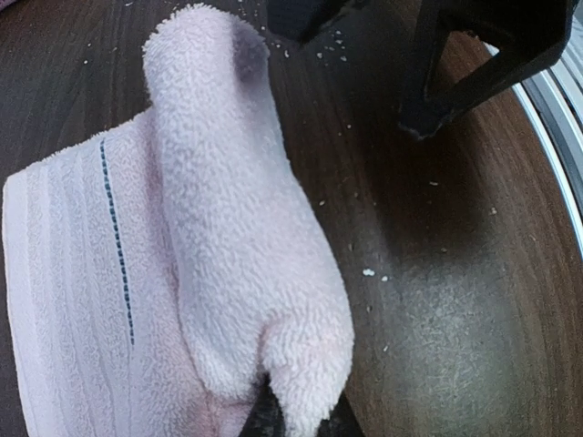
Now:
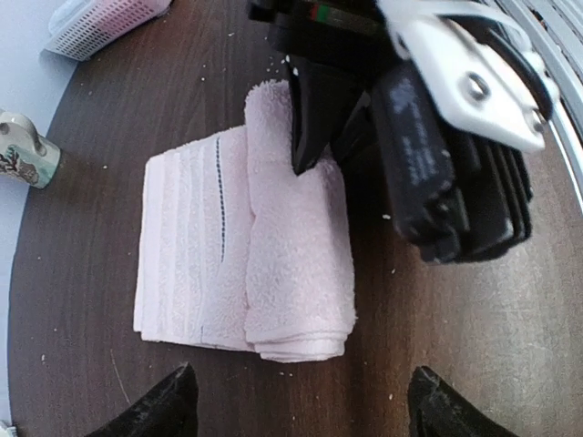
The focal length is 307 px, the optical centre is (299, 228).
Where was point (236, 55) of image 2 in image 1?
[132, 30]
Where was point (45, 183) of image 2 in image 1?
out of view
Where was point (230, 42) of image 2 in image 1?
[127, 13]
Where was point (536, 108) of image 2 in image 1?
moved
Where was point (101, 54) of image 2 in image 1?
out of view
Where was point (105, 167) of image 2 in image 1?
out of view
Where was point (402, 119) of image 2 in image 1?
moved
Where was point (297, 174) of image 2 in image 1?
moved
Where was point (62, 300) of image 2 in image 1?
out of view
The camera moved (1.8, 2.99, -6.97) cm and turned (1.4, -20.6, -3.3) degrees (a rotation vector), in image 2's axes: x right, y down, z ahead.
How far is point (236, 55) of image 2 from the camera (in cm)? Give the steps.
Match in image 1: (132, 30)
Lens distortion: too large to triangulate
Depth by eye ≈ 27.1 cm
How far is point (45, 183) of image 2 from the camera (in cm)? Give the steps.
Match in image 1: out of view, so can't triangulate
Depth by eye ≈ 36.3 cm
